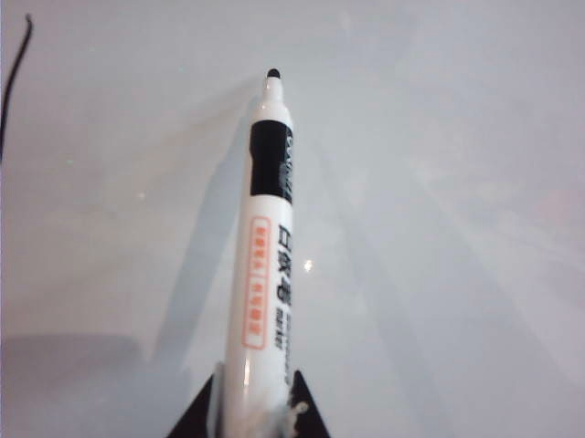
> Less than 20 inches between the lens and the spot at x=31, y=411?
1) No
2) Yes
2)
